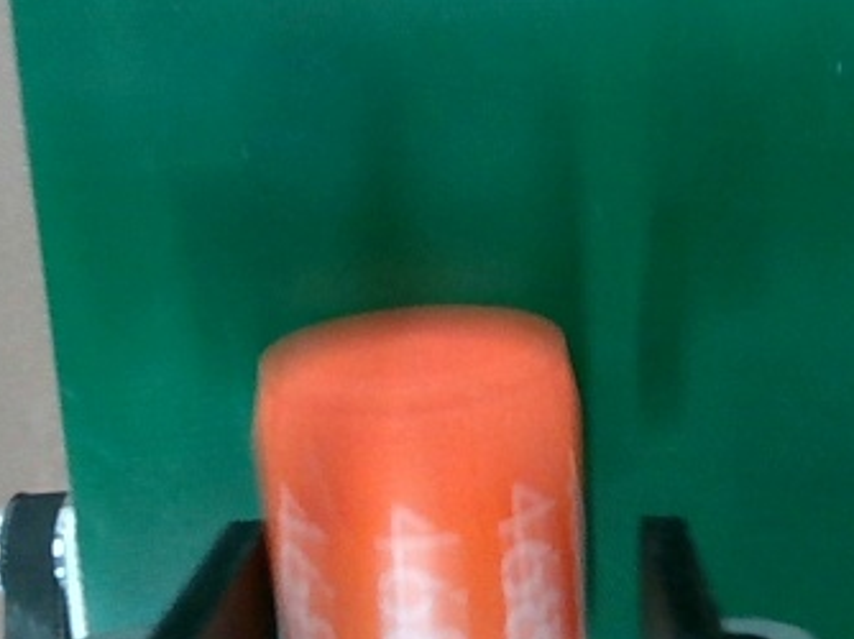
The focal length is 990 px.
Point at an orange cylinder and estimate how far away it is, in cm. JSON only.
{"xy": [415, 430], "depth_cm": 12.5}
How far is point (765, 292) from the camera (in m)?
0.171
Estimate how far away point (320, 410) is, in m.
0.128
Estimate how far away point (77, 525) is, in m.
0.165
